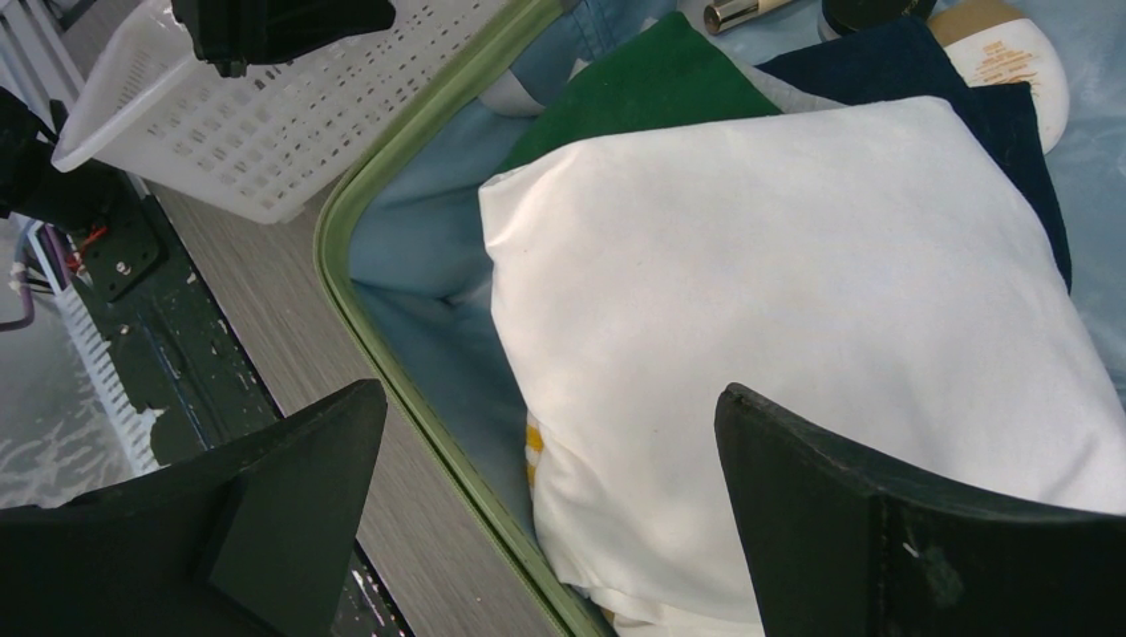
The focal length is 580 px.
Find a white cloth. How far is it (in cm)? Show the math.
Pixel: (804, 255)
Edges: (535, 414), (1072, 305)
Span in the image = sqrt((1072 - 535)^2 + (414 - 305)^2) = 548 px
True span: about 22.0 cm
Distance from the camera = focal length * true span / span in the image = 580 * 22.0 / 548 = 23.3 cm
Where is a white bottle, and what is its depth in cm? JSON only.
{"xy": [999, 47], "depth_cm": 31.3}
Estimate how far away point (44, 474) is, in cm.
46.9
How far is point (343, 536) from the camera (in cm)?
12.3
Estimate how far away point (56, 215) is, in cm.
47.2
